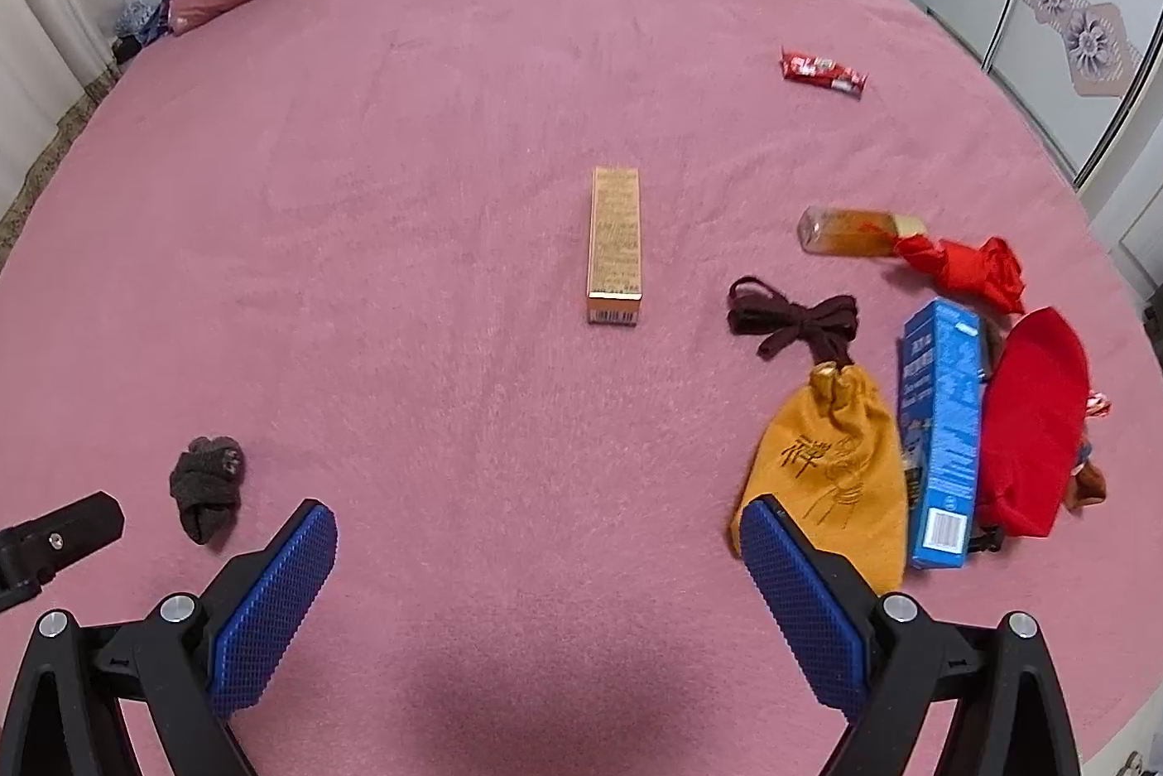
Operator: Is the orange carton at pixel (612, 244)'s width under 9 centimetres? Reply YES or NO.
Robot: YES
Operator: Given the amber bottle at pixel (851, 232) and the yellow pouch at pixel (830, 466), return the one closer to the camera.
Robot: yellow pouch
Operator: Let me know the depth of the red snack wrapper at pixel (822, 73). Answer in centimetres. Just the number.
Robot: 43.6
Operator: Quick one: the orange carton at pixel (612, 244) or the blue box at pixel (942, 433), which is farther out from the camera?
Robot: orange carton
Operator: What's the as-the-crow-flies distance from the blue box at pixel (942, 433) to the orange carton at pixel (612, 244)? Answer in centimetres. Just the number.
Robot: 25.7
